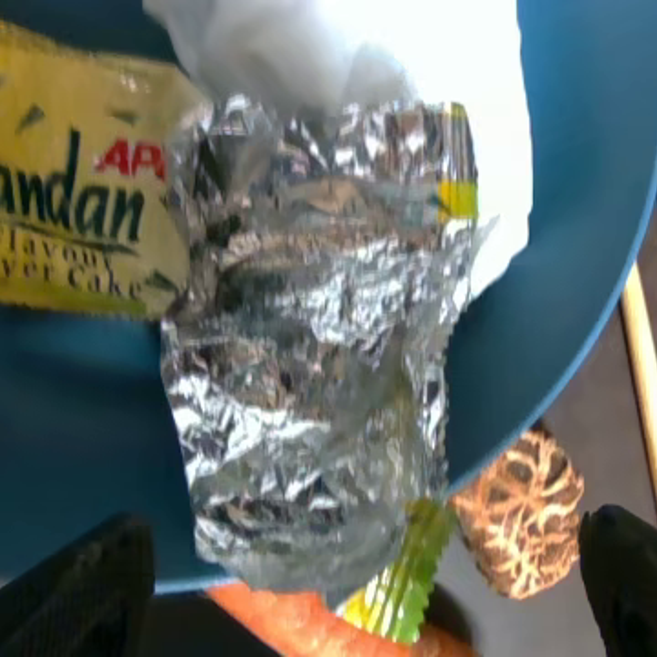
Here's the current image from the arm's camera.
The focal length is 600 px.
**Question:** In a top-to-bottom list of what's in the photo, would the carrot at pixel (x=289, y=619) be placed ahead of the wrapper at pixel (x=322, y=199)?
**Answer:** no

**Question:** Sweeping upward from the bottom border of the picture, would the carrot be reached after the wrapper?
**Answer:** no

